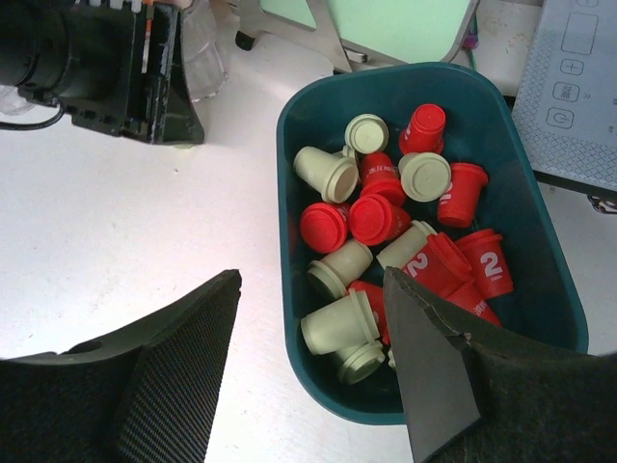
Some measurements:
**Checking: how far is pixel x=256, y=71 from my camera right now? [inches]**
15.4

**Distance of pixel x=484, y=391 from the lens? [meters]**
0.063

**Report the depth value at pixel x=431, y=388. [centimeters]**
9.0

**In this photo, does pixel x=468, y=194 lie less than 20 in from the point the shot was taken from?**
yes

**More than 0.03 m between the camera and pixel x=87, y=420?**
yes

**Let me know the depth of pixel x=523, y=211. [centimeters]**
24.3

